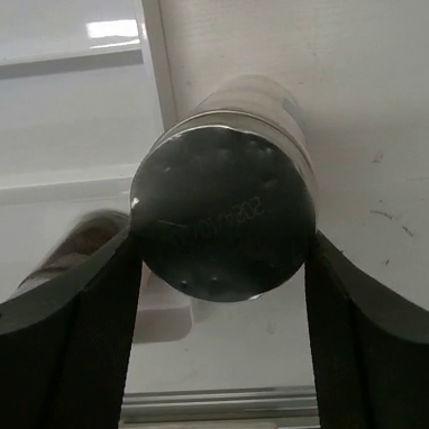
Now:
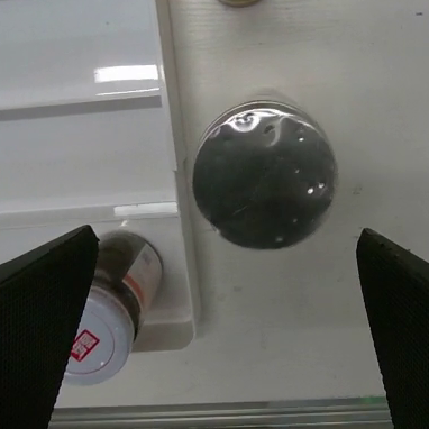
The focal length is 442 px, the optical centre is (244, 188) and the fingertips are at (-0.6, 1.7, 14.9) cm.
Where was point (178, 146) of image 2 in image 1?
[165, 112]
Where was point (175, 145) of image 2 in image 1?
[162, 111]
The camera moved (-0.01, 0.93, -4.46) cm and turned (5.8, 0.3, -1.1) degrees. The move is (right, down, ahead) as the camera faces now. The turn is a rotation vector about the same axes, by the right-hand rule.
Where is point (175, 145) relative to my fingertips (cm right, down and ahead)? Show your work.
Same point in image 1: (162, 111)
Lens distortion: small
Corrected for the turn = (162, 111) rotated by (-5.8, -0.3, 1.1) degrees = (162, 155)
Shift in x = 162 - 175 = -13 px
Pixels from centre = 162 - 244 = -82 px
Depth = (focal length × move right - pixels from centre × move ahead) / shift = (442 × (-0.01) - (-82) × (-4.46)) / (-13) = (-4.42 - 365.72) / (-13) = -370.14 / (-13) = 28.5 cm
Right of the camera = (x - centre x) × depth / focal length = (175 - 244) × 28.5 / 442 = -4.4 cm
Down from the camera = (y - centre y) × depth / focal length = (145 - 188) × 28.5 / 442 = -2.8 cm
From the fingertips = (right, down, depth) - fingertips = (-4.4, -2.8, 28.5) - (-0.6, 1.7, 14.9) = (-3.8, -4.5, 13.6) cm
Would closing now pinch that exact spot? no
